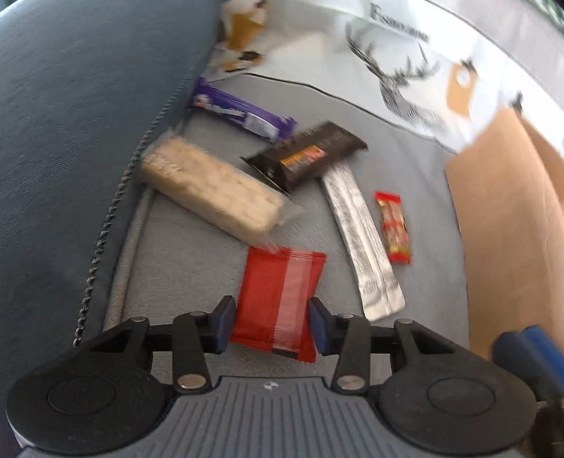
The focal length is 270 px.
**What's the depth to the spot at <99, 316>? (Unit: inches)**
5.5

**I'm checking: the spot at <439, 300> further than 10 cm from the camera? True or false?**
True.

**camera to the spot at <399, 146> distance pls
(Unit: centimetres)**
29.5

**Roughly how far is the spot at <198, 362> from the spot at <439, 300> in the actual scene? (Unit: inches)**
9.0

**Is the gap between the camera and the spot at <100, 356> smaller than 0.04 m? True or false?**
False.

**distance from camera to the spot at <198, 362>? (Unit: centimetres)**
6.6

